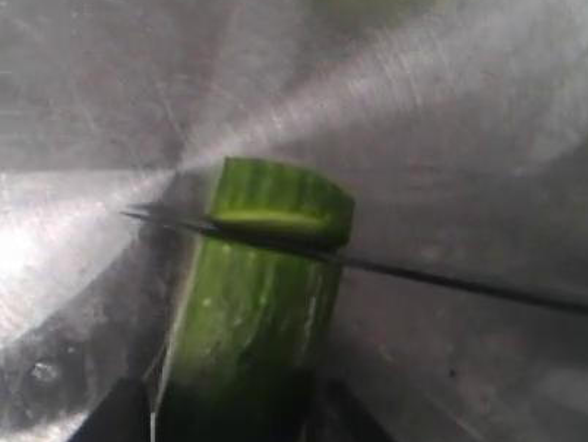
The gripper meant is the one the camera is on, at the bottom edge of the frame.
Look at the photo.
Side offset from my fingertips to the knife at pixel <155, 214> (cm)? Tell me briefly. My estimate is 1.3 cm left.
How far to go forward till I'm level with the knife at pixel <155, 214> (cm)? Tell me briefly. Something like 2.3 cm.
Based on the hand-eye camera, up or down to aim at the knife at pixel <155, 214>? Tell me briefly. I'd say up.
